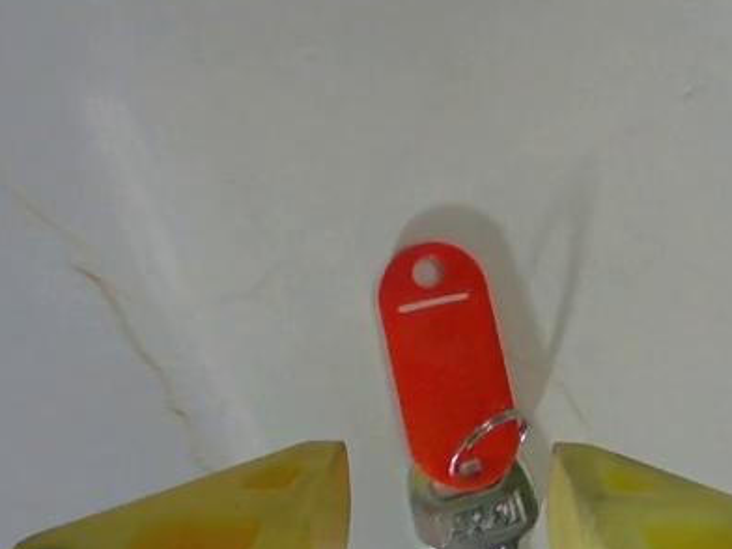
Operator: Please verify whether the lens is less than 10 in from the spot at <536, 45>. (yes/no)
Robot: Yes
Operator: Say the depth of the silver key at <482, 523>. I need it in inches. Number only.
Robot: 5.8
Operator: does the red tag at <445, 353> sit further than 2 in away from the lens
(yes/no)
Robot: Yes
